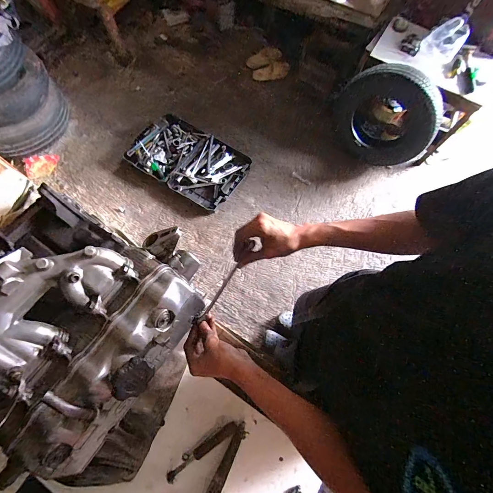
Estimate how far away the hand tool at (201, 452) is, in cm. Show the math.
Edge pixels: (166, 479), (235, 423)
True size across the line of sight ≈ 19.5 cm
Size in the image = √((235 − 166)² + (479 − 423)²) = 89 px
Focal length ≈ 280 px
Distance from the camera = focal length × true size / size in the image = 280 × 19.5 / 89 = 61.3 cm
